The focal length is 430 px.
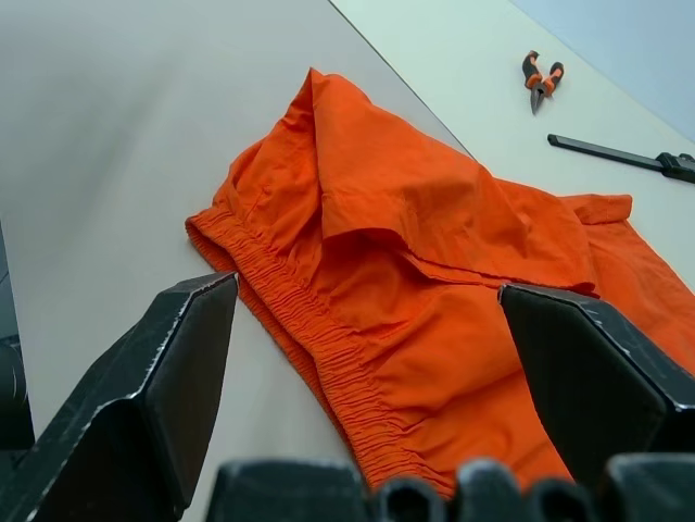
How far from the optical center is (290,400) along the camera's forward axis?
0.749 feet

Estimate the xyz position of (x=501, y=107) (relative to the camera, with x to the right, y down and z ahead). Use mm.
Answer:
(186, -175, 503)

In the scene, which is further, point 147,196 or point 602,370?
point 147,196

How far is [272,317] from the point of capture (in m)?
0.248

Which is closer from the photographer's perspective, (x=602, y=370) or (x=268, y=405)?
(x=602, y=370)

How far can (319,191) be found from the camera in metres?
0.293

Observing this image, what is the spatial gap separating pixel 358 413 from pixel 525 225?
0.212m

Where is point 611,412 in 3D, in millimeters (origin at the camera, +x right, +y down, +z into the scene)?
(41, 24, 65)

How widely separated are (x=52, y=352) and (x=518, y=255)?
1.014 feet

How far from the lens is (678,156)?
1.785 feet

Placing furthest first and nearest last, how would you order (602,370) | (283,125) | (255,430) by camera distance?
1. (283,125)
2. (255,430)
3. (602,370)

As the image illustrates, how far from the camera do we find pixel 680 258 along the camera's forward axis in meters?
0.415

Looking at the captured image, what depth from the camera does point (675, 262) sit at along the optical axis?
0.410 m

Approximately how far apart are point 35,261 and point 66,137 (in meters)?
0.108

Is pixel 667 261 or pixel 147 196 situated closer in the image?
pixel 147 196

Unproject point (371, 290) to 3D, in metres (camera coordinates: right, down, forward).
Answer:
(0.018, 0.021, 0.264)

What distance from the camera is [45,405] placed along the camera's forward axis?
0.191 meters

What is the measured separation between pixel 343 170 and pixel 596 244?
0.812ft

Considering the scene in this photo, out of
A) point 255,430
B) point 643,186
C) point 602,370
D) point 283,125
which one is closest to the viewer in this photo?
point 602,370

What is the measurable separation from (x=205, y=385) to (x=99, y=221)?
0.745 ft

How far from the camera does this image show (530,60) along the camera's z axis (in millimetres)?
562

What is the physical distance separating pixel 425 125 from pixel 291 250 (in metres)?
0.240

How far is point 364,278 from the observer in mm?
266
